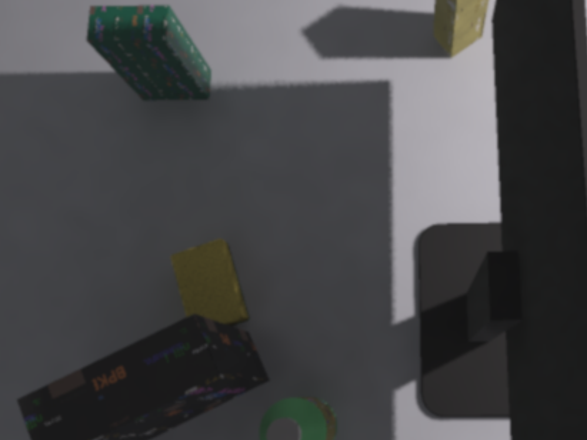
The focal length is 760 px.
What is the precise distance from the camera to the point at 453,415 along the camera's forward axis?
830 millimetres

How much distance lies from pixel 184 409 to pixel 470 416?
30.8 centimetres

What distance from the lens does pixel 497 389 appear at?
0.828 meters

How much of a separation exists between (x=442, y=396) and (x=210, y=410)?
26.2 cm

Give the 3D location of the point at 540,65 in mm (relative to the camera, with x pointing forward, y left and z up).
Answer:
(480, -161, 101)

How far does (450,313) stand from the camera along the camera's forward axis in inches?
33.63

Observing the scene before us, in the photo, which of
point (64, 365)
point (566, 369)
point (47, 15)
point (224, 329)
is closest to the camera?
point (566, 369)

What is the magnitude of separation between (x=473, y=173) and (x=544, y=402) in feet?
1.456

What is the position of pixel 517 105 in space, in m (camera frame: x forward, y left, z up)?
(0.591, -0.179, 0.092)

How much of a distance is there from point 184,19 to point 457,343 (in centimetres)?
53.5

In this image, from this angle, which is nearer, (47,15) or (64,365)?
(64,365)

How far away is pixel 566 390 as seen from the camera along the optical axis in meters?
0.417

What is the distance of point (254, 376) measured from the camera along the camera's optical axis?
809 millimetres

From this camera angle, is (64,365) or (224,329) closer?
(224,329)

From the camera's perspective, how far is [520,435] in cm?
61.4

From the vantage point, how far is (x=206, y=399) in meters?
0.768

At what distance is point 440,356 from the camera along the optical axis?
0.846m
